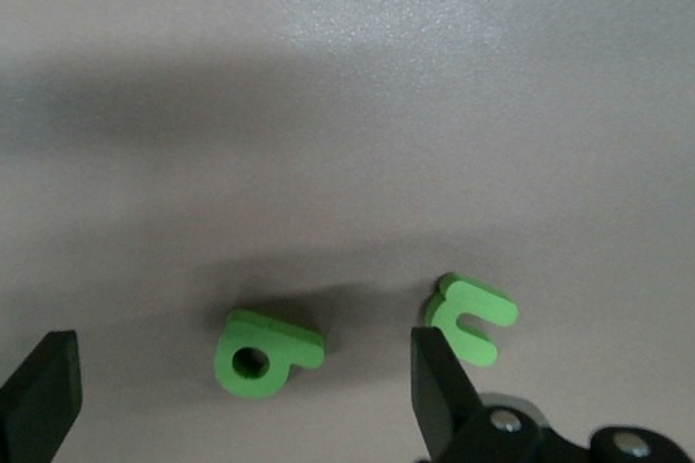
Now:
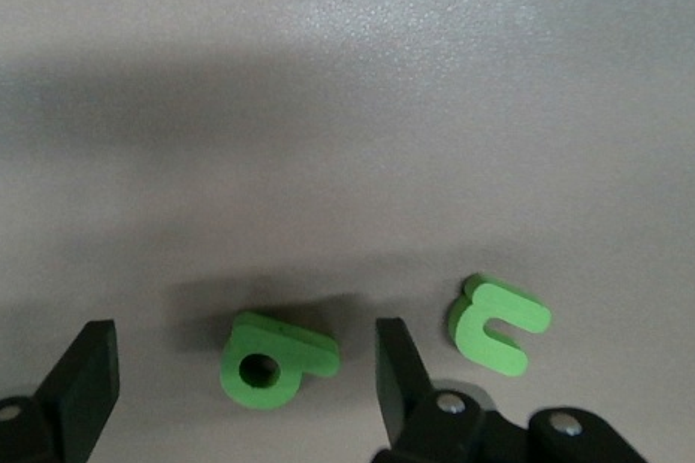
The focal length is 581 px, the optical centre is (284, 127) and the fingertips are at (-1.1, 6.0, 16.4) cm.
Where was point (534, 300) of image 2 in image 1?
[503, 297]
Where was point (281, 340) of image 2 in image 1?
[271, 335]
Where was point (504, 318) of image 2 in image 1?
[475, 313]
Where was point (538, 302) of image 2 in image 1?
[507, 298]
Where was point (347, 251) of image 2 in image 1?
[332, 251]
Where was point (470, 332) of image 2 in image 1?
[444, 326]
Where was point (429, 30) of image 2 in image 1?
[405, 49]
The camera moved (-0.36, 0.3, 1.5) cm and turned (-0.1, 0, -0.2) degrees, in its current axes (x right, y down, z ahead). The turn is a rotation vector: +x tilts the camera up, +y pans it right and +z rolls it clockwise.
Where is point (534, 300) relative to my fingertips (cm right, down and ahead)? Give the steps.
Same point in image 1: (503, 297)
Lens distortion: small
Corrected for the turn = (503, 297) rotated by (0.1, 0, 0.2) degrees = (502, 297)
Shift in x = 502 − 534 = -32 px
Pixels from centre = 502 − 284 = 218 px
Depth = (focal length × move right − pixels from centre × move ahead) ÷ shift = (581 × (-0.36) − 218 × 1.5) ÷ (-32) = (-209.16 − 327) ÷ (-32) = -536.16 ÷ (-32) = 16.8 cm
Right of the camera = (x − centre x) × depth ÷ focal length = (534 − 284) × 16.8 ÷ 581 = 7.2 cm
Down from the camera = (y − centre y) × depth ÷ focal length = (300 − 127) × 16.8 ÷ 581 = 5.0 cm
From the fingertips = (right, down, depth) − fingertips = (7.2, 5.0, 16.8) − (-1.1, 6.0, 16.4) = (8.3, -1.0, 0.4) cm
Would the fingertips close on that exact spot? no
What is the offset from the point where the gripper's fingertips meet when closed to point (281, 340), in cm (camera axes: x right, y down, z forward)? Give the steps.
Same point in image 1: (271, 335)
Lens distortion: small
Corrected for the turn = (271, 335) rotated by (0.1, 0, 0.2) degrees = (270, 334)
Shift in x = 270 − 281 = -11 px
Pixels from centre = 270 − 284 = -14 px
Depth = (focal length × move right − pixels from centre × move ahead) ÷ shift = (581 × (-0.36) − (-14) × 1.5) ÷ (-11) = (-209.16 − (-21)) ÷ (-11) = -188.16 ÷ (-11) = 17.1 cm
Right of the camera = (x − centre x) × depth ÷ focal length = (281 − 284) × 17.1 ÷ 581 = -0.1 cm
Down from the camera = (y − centre y) × depth ÷ focal length = (340 − 127) × 17.1 ÷ 581 = 6.3 cm
From the fingertips = (right, down, depth) − fingertips = (-0.1, 6.3, 17.1) − (-1.1, 6.0, 16.4) = (1.0, 0.3, 0.7) cm
Would the fingertips close on that exact spot? maybe
